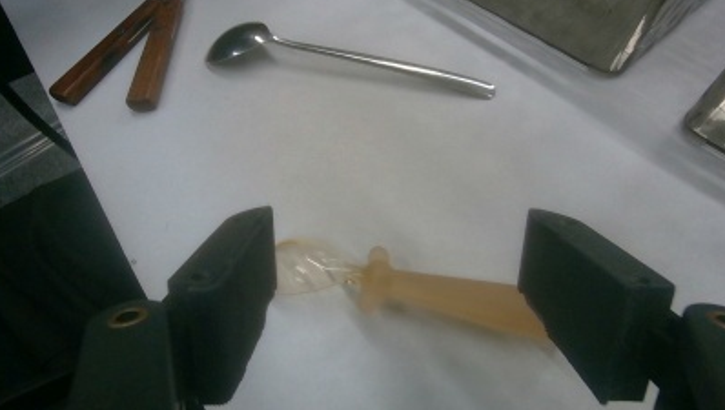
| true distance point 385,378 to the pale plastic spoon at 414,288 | 4 cm. |
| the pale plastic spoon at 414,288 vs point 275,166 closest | The pale plastic spoon at 414,288. |
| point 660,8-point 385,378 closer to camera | Point 385,378. |
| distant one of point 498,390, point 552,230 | Point 498,390. |
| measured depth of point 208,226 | 19 cm. |
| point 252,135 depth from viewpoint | 22 cm. |
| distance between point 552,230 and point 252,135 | 17 cm. |
